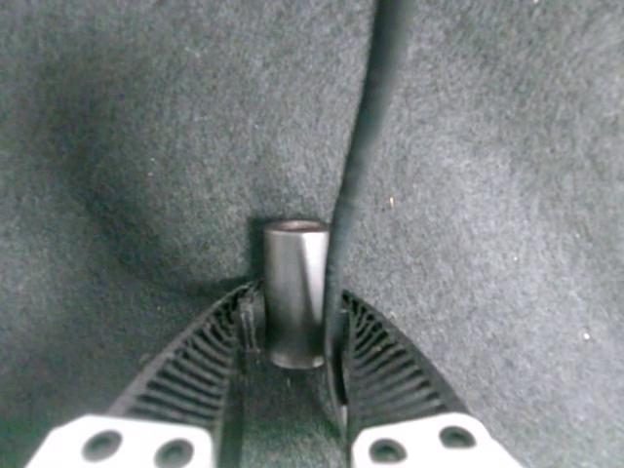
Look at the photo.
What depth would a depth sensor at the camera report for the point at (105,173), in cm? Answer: 14.3
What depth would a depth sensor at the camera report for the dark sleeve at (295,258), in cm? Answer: 12.0
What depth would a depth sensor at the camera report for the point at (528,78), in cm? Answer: 14.8
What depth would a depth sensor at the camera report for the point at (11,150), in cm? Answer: 14.2
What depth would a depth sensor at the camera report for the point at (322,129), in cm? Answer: 14.1
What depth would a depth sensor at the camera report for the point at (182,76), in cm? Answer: 13.9
